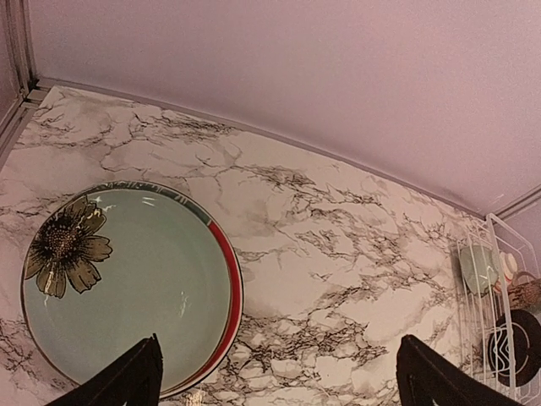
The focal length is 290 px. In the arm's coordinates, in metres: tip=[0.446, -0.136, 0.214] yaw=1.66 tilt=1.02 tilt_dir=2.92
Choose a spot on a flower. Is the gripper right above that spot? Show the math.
Flower: at (64, 247)
Going straight down, the gripper lands at: (197, 355)
Offset right in the picture: about -0.138 m
Offset up in the picture: about 0.079 m
Picture right, in the arm's axes = (cos(yaw), sin(yaw)) = (cos(1.66), sin(1.66)) = (-0.089, 0.996)
Picture up, in the arm's axes = (-sin(yaw), cos(yaw)) = (-0.996, -0.089)
Move = offset right * picture right + offset up * picture up = -0.138 * (-0.089, 0.996) + 0.079 * (-0.996, -0.089) = (-0.066, -0.144) m
Target = tip + move = (0.446, -0.136) + (-0.066, -0.144) = (0.380, -0.280) m
Distance to move = sqrt((-0.066)^2 + (-0.144)^2) = 0.158 m
Lined up (within 0.02 m)? 0.158 >= 0.02, so no
